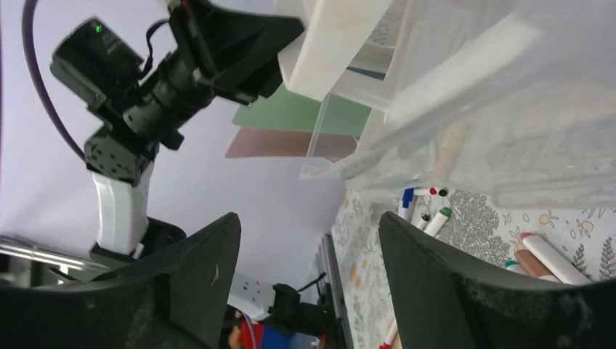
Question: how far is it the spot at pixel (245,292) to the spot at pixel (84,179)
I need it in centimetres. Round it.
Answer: 61 cm.

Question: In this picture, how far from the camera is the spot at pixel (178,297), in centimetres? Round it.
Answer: 8 cm.

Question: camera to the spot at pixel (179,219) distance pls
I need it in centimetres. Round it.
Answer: 91 cm.

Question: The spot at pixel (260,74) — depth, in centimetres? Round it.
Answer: 29 cm.

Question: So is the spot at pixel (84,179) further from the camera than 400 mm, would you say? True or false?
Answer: True.

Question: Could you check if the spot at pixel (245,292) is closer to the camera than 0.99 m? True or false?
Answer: True.

